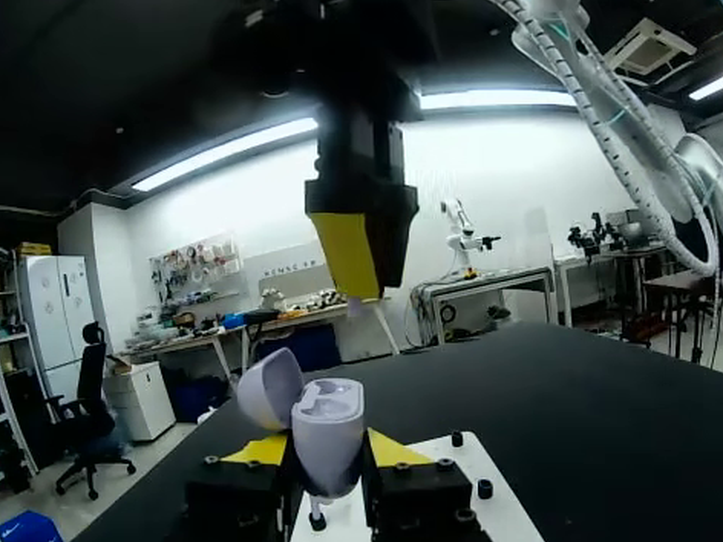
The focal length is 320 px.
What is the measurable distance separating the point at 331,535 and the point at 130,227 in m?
4.248

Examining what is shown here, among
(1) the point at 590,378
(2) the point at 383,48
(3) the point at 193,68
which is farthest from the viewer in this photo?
(3) the point at 193,68

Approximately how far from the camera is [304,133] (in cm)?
316.3

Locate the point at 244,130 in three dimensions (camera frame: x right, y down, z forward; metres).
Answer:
(-1.114, -1.420, 2.843)

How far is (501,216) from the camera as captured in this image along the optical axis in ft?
9.743

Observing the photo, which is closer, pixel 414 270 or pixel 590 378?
pixel 590 378

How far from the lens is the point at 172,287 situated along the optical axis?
10.324ft

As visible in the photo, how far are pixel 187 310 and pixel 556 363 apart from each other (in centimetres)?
347.2

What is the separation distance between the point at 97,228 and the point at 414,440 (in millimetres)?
3863

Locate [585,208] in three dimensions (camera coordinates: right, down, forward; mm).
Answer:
(2470, -756, 2897)

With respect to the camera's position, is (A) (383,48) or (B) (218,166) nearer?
(A) (383,48)

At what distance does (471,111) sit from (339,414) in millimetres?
3630

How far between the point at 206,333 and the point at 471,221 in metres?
2.720

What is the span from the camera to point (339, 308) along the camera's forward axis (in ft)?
8.603

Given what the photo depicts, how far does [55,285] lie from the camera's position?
205.2 cm

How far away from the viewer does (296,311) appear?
8.832ft

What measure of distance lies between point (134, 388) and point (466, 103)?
3.935 meters

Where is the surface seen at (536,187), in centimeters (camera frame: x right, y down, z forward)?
(183.7, -91.5, 296.3)

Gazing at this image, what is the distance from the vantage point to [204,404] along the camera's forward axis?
2424 millimetres

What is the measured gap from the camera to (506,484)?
0.585 feet

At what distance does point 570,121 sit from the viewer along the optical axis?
297.7 cm

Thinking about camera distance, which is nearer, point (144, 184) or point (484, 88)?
point (484, 88)

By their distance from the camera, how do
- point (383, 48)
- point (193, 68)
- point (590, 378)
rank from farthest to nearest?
point (193, 68) → point (590, 378) → point (383, 48)
